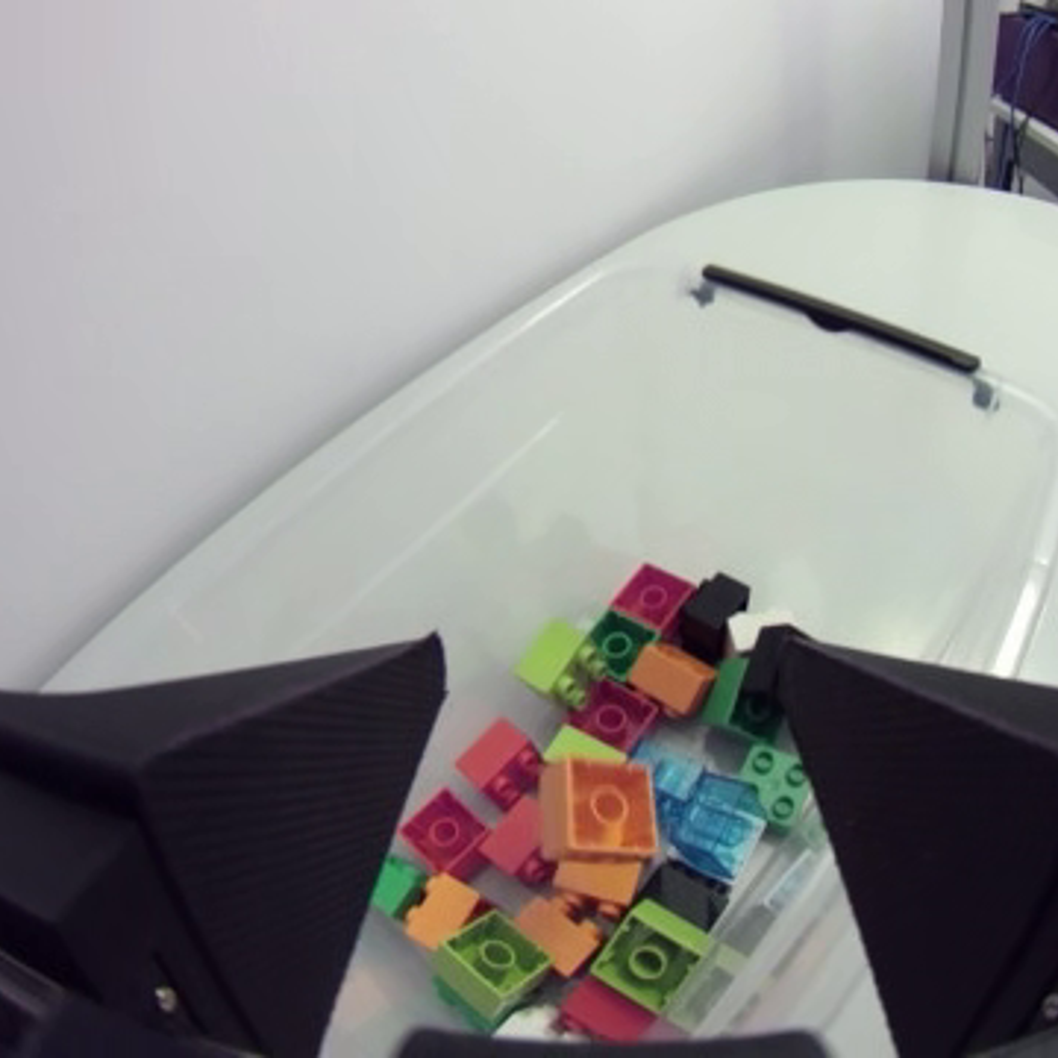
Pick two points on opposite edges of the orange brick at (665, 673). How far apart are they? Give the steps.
Physical size ≈ 3.5 cm
Opposite edges: (639, 656), (705, 700)
Size in pixels = √((705 − 639)² + (700 − 656)²) = 79 px
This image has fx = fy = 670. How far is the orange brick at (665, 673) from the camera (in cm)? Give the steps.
Distance = focal length × physical size / size in pixels = 670 × 3.5 / 79 = 29.7 cm
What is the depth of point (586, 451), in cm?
27.0
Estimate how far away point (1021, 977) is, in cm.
3.8
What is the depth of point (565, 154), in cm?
54.8
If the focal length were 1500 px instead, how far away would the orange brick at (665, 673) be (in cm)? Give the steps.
Distance = focal length × physical size / size in pixels = 1500 × 3.5 / 79 = 66.5 cm
